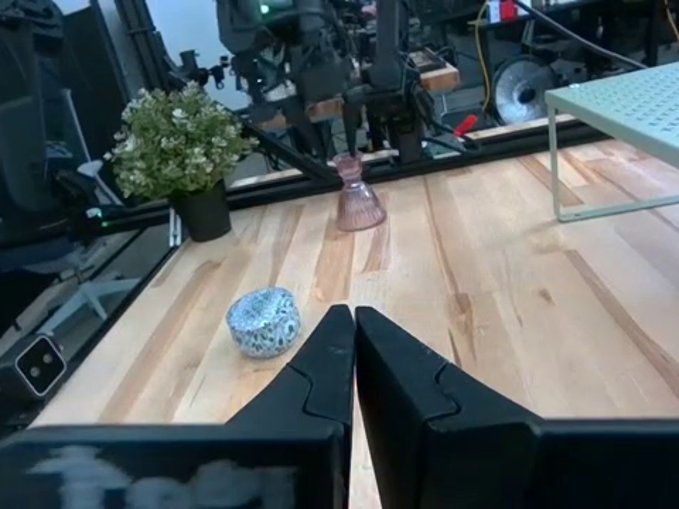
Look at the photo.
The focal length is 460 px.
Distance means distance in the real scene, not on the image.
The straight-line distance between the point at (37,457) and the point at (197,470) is 1 centimetre.
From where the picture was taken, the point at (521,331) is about 37 centimetres away.
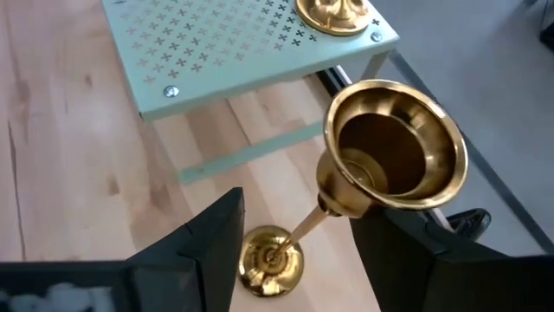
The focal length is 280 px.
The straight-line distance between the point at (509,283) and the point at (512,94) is 225 centimetres.
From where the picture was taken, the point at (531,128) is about 162 centimetres away.
